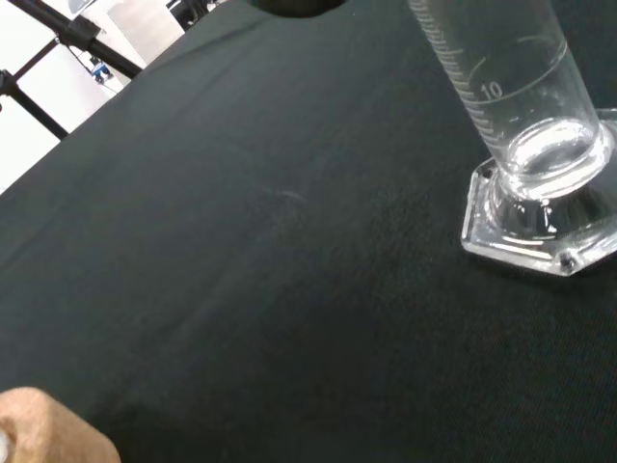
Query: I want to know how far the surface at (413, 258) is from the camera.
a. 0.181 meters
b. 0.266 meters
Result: a
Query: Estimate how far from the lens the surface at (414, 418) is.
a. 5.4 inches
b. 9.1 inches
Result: a
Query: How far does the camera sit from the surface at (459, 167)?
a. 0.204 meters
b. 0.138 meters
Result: a
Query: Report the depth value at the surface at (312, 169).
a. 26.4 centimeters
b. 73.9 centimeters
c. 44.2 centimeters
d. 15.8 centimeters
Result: a
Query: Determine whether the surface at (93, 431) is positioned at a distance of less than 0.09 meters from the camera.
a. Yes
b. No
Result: b
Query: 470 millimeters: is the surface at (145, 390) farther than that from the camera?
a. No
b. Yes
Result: a
